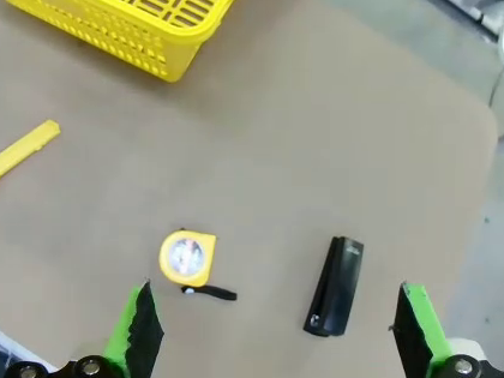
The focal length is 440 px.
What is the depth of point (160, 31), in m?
0.33
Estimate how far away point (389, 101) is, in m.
0.58
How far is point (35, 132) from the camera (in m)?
0.46
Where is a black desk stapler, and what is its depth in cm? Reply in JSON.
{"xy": [333, 301], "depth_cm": 46.2}
